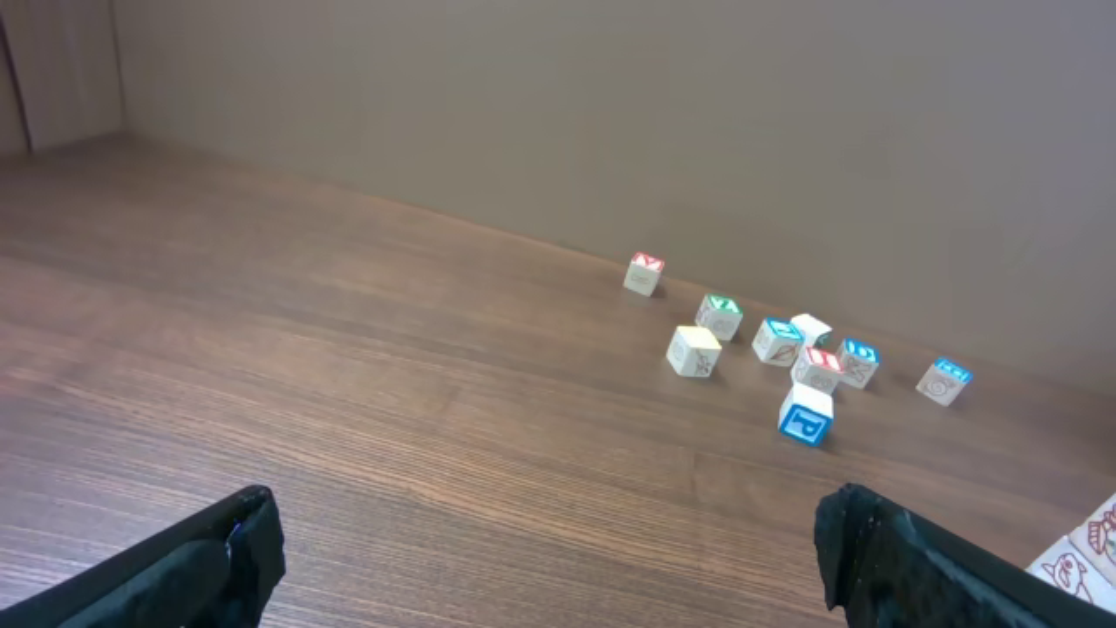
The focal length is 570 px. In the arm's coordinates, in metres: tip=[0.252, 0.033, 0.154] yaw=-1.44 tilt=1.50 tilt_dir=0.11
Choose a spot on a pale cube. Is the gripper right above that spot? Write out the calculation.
Pale cube: at (694, 348)
Going straight down, the gripper lands: below the picture
Offset right in the picture ≈ 0.145 m
Offset up in the picture ≈ 0.314 m
Picture right, in the arm's axes = (cos(yaw), sin(yaw)) = (cos(-1.44), sin(-1.44)) = (0.130, -0.991)
Picture up, in the arm's axes = (-sin(yaw), cos(yaw)) = (0.991, 0.130)
Move = offset right × picture right + offset up × picture up = 0.145 × (0.130, -0.991) + 0.314 × (0.991, 0.130) = (0.330, -0.103) m
New position = tip + move = (0.252, 0.033) + (0.330, -0.103) = (0.582, -0.070) m
Length of the move = √(0.330² + (-0.103)²) = 0.346 m
Lined up (within 0.02 m)? 0.346 ≥ 0.02, so no
